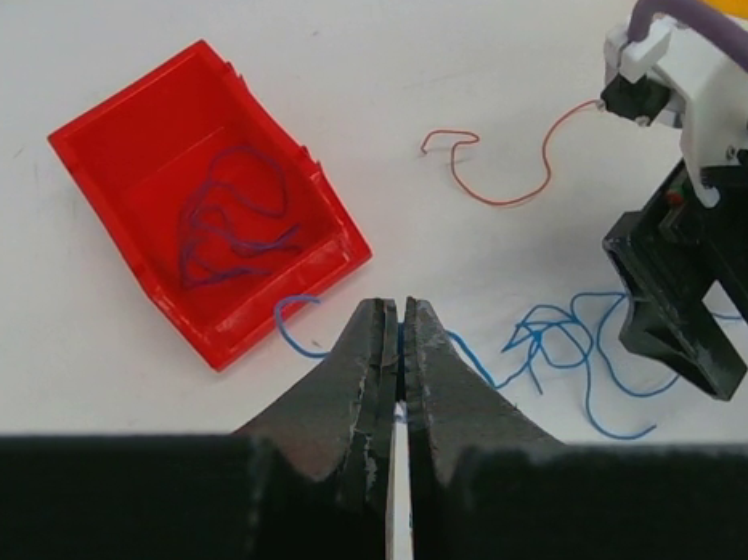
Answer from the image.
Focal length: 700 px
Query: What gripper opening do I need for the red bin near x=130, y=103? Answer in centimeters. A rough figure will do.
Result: 12 cm or so.
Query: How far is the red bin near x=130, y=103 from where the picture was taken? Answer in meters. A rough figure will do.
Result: Depth: 0.45 m.
